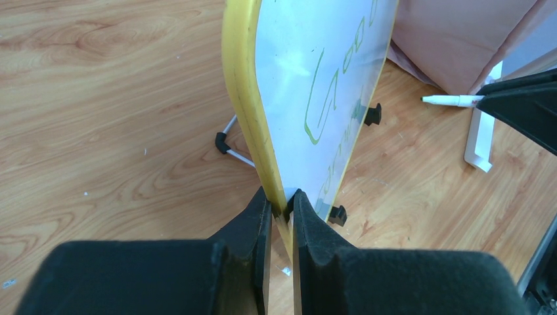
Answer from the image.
- point [19, 186] observed depth: 240 millimetres
- measured distance point [286, 136] to point [366, 123]: 321 millimetres
- measured depth of point [286, 136]: 108 millimetres
